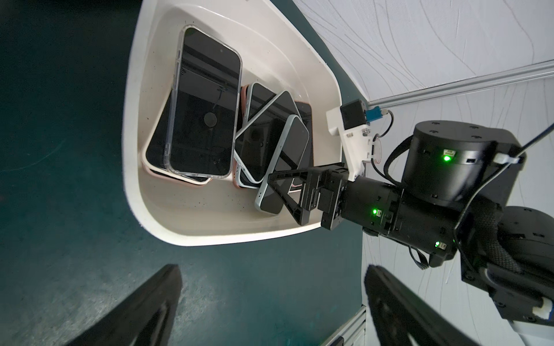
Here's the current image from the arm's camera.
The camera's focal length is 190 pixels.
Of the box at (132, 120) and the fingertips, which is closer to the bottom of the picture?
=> the fingertips
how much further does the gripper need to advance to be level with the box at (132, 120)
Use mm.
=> 78
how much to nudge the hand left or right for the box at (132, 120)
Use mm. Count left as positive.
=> 103
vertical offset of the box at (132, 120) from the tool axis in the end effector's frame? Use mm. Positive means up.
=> 53
